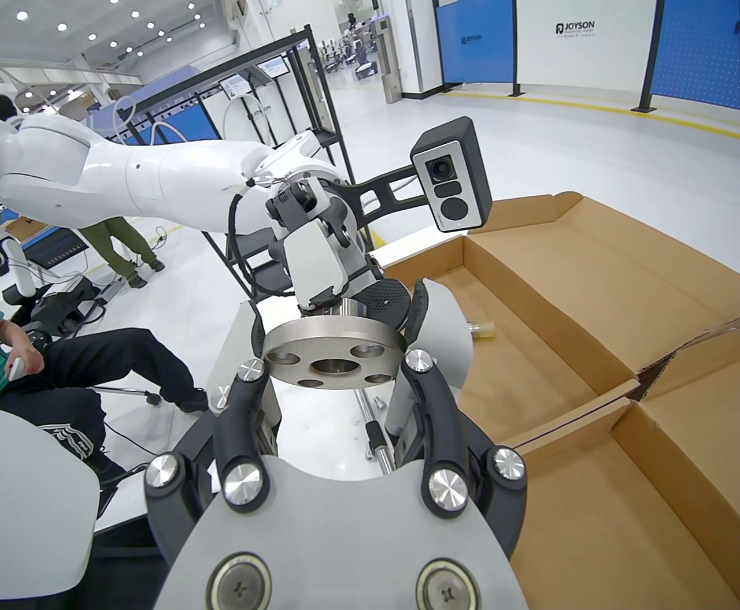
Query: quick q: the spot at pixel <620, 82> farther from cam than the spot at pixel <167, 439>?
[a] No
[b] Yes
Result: b
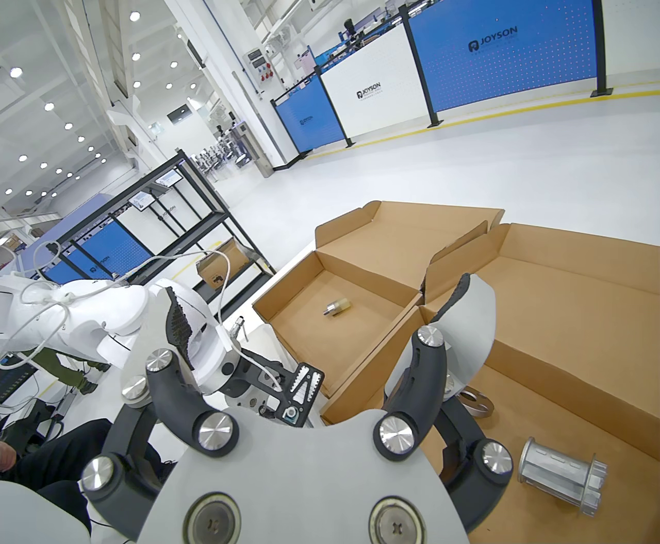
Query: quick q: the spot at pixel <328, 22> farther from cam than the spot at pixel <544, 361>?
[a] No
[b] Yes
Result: b
